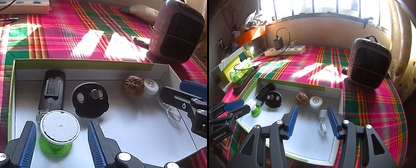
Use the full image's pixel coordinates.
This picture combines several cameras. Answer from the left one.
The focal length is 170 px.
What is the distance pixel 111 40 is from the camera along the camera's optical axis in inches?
13.34

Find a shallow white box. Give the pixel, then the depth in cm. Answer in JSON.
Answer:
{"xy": [88, 63], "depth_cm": 20.9}

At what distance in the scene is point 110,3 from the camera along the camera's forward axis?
54.8 cm

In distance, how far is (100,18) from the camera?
42.2cm

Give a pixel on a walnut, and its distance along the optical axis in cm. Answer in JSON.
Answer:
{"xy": [134, 86], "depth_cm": 21.9}

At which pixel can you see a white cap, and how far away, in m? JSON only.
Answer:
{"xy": [151, 86], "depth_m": 0.238}

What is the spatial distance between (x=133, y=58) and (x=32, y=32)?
197 millimetres

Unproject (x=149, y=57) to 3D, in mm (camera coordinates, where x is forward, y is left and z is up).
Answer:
(341, -101, 54)

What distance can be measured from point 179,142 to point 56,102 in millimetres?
176

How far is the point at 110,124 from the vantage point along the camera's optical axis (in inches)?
7.54

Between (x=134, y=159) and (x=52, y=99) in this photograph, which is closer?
(x=134, y=159)

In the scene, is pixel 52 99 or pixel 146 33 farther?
pixel 146 33

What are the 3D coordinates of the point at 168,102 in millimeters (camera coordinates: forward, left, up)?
(179, -75, -20)

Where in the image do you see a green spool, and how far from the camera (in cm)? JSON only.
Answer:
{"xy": [59, 137], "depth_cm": 12.5}

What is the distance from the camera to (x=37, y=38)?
26.7 cm

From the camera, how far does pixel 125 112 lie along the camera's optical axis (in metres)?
0.21

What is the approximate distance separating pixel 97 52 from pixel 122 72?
72 millimetres

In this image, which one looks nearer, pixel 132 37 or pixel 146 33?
pixel 132 37

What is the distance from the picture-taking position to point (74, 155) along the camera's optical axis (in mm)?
151

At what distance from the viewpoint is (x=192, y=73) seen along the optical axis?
0.37 m

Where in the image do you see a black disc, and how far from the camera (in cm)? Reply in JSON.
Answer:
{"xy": [90, 99], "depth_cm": 18.5}

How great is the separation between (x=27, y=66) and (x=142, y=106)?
0.533ft
